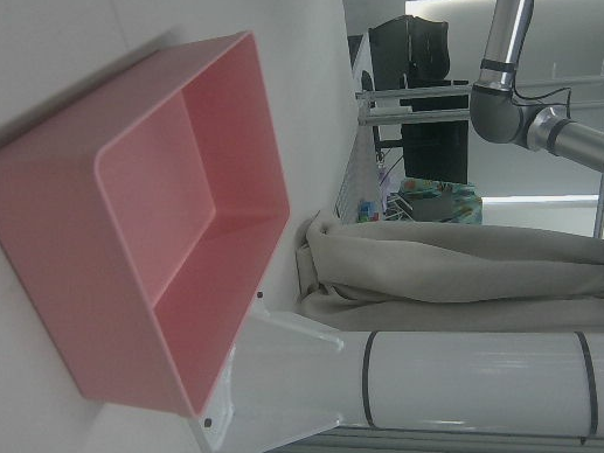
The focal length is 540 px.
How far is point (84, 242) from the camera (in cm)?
34.8
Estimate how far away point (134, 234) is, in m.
0.527
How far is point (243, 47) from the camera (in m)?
0.591
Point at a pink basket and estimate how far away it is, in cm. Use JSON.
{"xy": [136, 211], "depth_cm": 53.0}
